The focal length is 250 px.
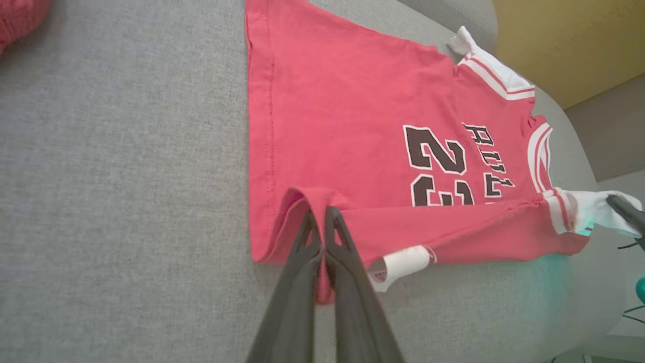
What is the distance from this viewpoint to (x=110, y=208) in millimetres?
130

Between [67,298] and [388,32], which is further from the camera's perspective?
[388,32]

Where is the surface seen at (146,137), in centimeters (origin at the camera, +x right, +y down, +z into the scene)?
(-10.5, -3.3, 14.5)

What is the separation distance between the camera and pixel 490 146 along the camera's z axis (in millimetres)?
287

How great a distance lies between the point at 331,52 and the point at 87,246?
22.8 cm

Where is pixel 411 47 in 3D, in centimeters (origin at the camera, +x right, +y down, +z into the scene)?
(9.7, -15.7, 26.3)

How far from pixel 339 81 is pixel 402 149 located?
8.3 centimetres

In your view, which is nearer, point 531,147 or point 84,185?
point 84,185

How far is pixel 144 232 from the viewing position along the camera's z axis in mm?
135

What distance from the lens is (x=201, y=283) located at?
141mm

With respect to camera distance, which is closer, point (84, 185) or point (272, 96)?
point (84, 185)

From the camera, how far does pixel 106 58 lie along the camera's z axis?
148 millimetres

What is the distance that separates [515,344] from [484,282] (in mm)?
90

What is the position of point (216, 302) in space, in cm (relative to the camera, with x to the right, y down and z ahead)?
(-6.1, 6.4, 14.3)

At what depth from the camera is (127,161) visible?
0.139 m

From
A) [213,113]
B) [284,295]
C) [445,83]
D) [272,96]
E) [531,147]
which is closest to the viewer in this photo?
[284,295]

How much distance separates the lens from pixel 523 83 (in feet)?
1.149

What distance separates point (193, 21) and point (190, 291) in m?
0.190

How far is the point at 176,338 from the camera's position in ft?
0.434

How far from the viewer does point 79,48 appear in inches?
5.62

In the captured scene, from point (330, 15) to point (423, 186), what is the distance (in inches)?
7.15

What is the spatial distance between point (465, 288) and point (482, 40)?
0.656m

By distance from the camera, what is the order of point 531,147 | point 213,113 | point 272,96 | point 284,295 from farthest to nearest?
point 531,147 → point 272,96 → point 213,113 → point 284,295
